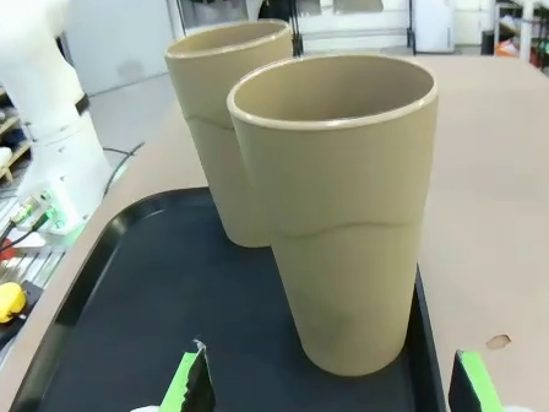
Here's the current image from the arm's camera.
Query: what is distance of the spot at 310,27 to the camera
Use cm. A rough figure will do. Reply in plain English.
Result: The spot at 310,27 appears at a camera distance of 374 centimeters.
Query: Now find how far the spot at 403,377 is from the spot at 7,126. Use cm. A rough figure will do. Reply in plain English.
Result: As the crow flies, the spot at 7,126 to the spot at 403,377 is 328 centimeters.
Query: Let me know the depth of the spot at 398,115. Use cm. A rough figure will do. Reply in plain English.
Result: The spot at 398,115 lies at roughly 14 centimeters from the camera.
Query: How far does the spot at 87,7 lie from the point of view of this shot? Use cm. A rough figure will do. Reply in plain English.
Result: The z-distance from the camera to the spot at 87,7 is 365 centimeters.
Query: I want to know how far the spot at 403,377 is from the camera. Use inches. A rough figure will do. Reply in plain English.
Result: From where the picture was taken, the spot at 403,377 is about 9 inches away.
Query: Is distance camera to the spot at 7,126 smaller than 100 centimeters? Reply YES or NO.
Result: NO.
